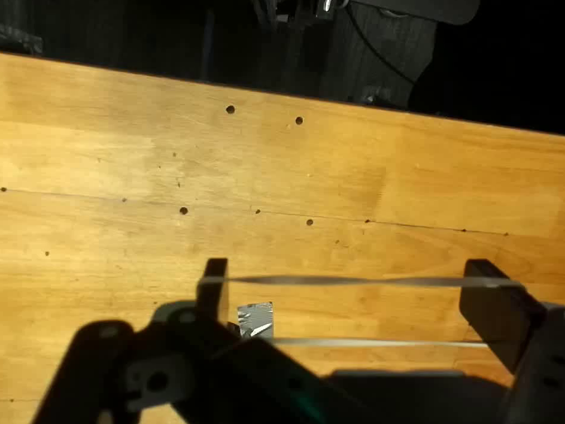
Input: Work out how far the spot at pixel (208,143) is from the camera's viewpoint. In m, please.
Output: 0.493 m.
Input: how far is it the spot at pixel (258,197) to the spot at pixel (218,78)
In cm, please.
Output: 83.8 cm.
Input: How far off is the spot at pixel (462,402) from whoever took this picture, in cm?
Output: 8.9 cm.
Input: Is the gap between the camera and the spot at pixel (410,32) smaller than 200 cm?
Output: Yep.
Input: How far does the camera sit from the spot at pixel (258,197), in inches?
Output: 20.9 in.
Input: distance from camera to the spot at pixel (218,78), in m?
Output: 1.266 m.
